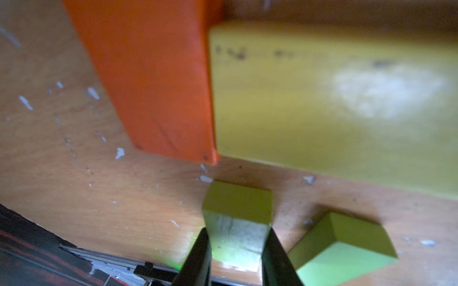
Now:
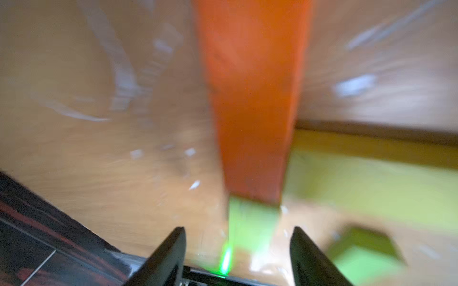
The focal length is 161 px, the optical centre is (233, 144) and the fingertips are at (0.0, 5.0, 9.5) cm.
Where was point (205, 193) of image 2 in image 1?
[136, 167]
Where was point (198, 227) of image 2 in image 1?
[146, 215]
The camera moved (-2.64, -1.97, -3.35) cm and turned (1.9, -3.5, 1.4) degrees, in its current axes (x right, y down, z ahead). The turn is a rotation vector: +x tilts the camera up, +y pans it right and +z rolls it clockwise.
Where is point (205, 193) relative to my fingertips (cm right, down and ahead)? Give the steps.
In image 1: (136, 167)
Lens distortion: small
Corrected for the turn = (136, 167) rotated by (-1.9, 3.5, -1.4) degrees = (149, 174)
Disparity in x = 149 − 205 = -56 px
Pixels from centre = 149 − 233 = -84 px
Depth = (focal length × move right − pixels from centre × move ahead) / disparity = (161 × (-2.64) − (-84) × (-3.35)) / (-56) = (-425.04 − 281.4) / (-56) = -706.44 / (-56) = 12.6 cm
Right of the camera ≈ -2.3 cm
Down from the camera ≈ 3.6 cm
From the fingertips = (right, down, depth) − fingertips = (-2.3, 3.6, 12.6) − (0.0, 5.0, 9.5) = (-2.3, -1.4, 3.1) cm
Would closing now pinch that exact spot? no
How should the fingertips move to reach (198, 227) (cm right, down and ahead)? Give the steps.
In image 1: (146, 215)
Lens distortion: small
Corrected for the turn = (146, 215) rotated by (-1.9, 3.5, -1.4) degrees = (159, 221)
Disparity in x = 159 − 198 = -39 px
Pixels from centre = 159 − 233 = -74 px
Depth = (focal length × move right − pixels from centre × move ahead) / disparity = (161 × (-2.64) − (-74) × (-3.35)) / (-39) = (-425.04 − 247.9) / (-39) = -672.94 / (-39) = 17.3 cm
Right of the camera ≈ -3.8 cm
Down from the camera ≈ 8.3 cm
From the fingertips = (right, down, depth) − fingertips = (-3.8, 8.3, 17.3) − (0.0, 5.0, 9.5) = (-3.8, 3.3, 7.8) cm
Would closing now pinch that exact spot? no
